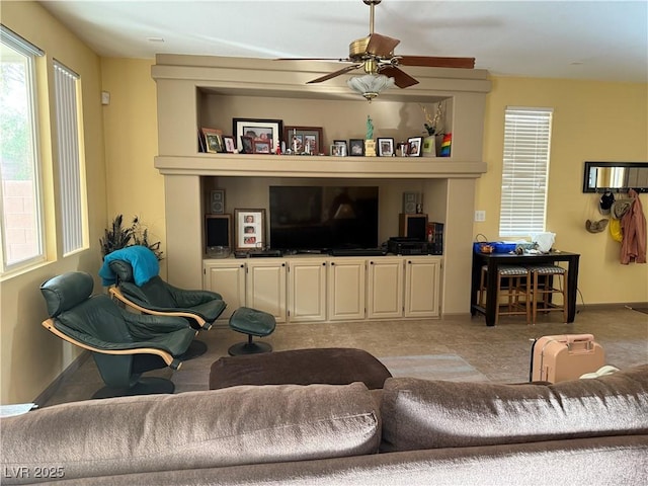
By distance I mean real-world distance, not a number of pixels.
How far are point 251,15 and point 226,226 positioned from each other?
7.51ft

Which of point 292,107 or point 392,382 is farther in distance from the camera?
point 292,107

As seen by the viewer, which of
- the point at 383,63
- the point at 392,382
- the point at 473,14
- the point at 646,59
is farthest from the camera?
the point at 646,59

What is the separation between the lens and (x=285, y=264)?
15.6ft

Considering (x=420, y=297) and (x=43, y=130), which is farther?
(x=420, y=297)

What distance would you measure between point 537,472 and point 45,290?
9.20 feet

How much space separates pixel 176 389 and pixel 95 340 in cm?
75

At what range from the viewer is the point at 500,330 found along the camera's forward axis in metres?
4.69

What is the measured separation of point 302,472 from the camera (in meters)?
1.07

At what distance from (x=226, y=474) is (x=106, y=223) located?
13.2 feet

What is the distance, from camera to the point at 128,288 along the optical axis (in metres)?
3.58

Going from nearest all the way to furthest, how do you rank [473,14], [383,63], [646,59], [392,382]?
[392,382]
[383,63]
[473,14]
[646,59]

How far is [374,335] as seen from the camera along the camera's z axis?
4.51 metres

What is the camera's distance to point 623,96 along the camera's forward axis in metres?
5.33

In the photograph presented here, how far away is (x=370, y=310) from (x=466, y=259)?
1277 mm

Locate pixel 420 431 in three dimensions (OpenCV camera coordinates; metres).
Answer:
(0.27, 0.52, 1.20)

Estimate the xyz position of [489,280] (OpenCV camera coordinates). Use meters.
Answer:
(1.81, 0.42, 4.77)

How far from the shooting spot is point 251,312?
158 inches

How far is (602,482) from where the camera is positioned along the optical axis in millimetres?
1202

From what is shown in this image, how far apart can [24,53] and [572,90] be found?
550cm

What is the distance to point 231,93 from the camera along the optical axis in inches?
189

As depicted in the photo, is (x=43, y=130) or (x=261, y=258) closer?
(x=43, y=130)

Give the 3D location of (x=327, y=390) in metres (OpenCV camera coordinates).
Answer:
(0.01, 0.42, 1.25)
